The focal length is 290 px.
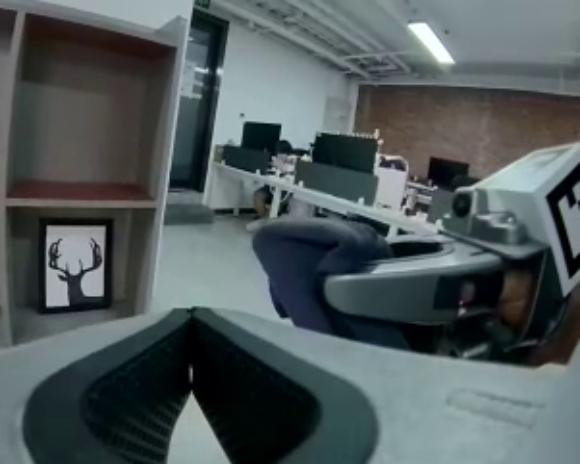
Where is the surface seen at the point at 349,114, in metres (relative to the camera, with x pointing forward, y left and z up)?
(5.421, -1.221, 2.177)

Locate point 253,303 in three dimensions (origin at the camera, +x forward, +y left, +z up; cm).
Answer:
(220.4, 25.6, -53.5)

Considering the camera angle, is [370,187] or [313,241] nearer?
[313,241]

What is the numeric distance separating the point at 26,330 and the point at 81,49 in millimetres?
554

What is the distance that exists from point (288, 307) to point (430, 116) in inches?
222.59

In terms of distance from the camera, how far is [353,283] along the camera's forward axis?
6.85 inches

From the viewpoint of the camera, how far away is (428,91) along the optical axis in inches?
188.78

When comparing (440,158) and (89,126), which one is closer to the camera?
(89,126)

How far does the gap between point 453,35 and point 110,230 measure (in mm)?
4589

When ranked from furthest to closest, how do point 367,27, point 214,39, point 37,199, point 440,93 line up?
point 440,93 → point 367,27 → point 214,39 → point 37,199

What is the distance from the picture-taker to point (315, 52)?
4.249 m

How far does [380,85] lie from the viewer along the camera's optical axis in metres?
5.232

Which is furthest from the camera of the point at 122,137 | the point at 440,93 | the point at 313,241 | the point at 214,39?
the point at 440,93

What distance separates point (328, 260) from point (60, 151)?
0.516 meters

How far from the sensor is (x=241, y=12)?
2.905 m

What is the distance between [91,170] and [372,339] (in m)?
0.539

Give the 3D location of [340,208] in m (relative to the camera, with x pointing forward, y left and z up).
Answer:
(2.554, -0.425, 0.189)

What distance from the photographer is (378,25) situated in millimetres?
3345

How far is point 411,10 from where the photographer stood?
2878 millimetres

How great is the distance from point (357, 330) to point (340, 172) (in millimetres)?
2503

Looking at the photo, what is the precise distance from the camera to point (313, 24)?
3.448 meters

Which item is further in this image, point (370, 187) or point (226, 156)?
point (226, 156)

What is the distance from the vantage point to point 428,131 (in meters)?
4.935
